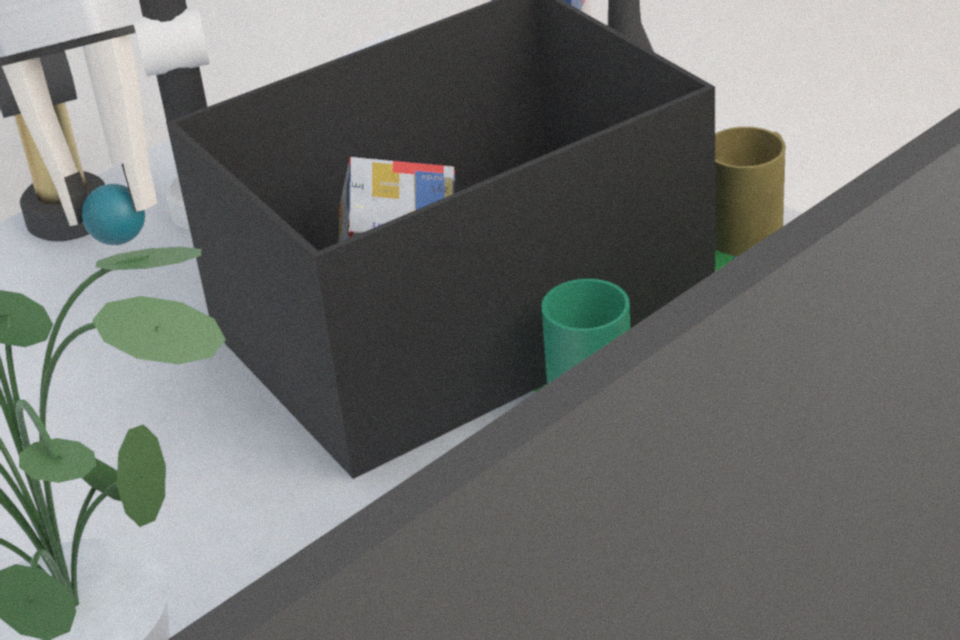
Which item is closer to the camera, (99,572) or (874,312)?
(874,312)

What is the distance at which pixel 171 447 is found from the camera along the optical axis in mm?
1425

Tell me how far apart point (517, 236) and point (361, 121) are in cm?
25.5

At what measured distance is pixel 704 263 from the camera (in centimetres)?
149.1

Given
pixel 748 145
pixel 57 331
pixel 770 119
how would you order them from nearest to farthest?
pixel 57 331 < pixel 748 145 < pixel 770 119

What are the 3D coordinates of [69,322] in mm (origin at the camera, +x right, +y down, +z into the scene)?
(-385, 2, 1583)

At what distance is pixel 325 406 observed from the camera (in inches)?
53.46

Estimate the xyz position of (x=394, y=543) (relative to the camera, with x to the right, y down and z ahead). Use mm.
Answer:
(-33, 87, 654)

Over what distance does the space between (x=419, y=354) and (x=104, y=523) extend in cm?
28.8

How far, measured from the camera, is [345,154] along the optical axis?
5.040 ft

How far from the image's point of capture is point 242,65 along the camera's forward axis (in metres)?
3.562

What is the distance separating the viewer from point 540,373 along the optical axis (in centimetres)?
143.8

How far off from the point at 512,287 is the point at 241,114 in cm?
28.8

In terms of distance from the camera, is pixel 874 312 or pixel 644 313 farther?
pixel 644 313

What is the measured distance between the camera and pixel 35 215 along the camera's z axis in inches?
66.12

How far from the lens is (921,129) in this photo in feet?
10.296

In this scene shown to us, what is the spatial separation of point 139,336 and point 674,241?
2.189 feet
